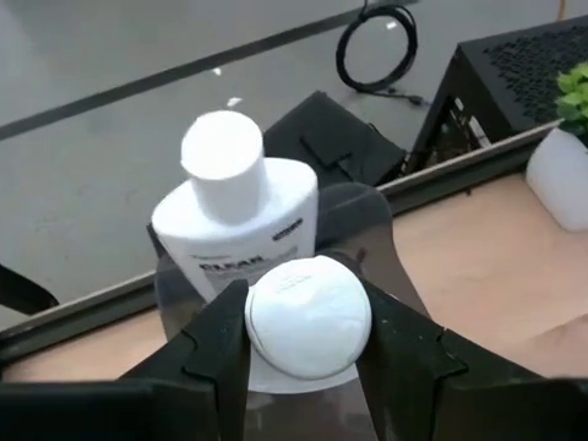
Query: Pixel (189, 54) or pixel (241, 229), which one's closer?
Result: pixel (241, 229)
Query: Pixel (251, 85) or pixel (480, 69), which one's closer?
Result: pixel (480, 69)
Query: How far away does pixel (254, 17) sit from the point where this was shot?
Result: 1.78 meters
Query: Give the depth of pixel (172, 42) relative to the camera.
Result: 1.72 meters
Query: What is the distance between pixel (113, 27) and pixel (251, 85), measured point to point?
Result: 0.77 meters
